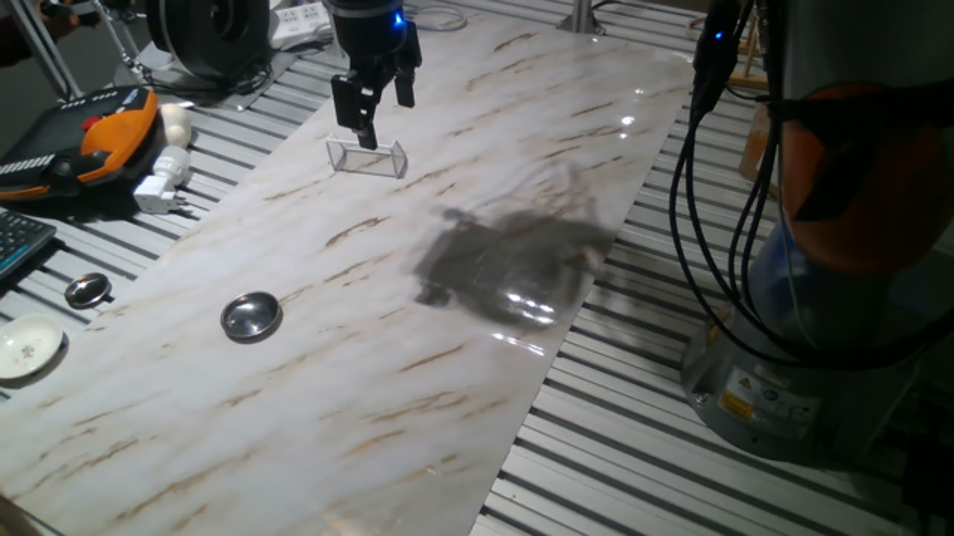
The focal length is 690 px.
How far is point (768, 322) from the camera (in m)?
0.68
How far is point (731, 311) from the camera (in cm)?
71.9
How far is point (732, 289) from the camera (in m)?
0.72
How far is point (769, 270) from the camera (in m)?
0.69
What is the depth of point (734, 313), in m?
0.71
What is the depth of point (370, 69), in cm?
74.9
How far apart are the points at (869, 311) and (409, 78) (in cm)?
55.9
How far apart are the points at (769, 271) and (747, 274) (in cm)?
2.4
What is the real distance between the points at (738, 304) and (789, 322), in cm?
5.5
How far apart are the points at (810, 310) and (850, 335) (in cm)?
4.3
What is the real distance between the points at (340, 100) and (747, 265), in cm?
46.5
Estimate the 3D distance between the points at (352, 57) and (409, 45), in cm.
10.3
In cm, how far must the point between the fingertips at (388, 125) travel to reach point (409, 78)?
6.3
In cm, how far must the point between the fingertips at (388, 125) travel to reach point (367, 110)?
7.4
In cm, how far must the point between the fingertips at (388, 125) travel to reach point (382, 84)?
8.0
